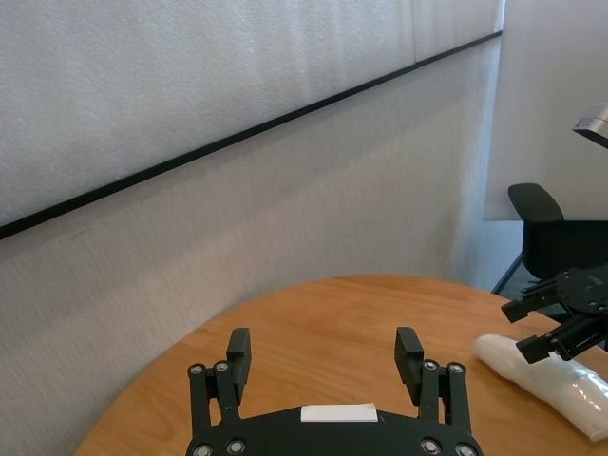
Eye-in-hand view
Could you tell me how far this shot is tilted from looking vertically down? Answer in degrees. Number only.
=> 62
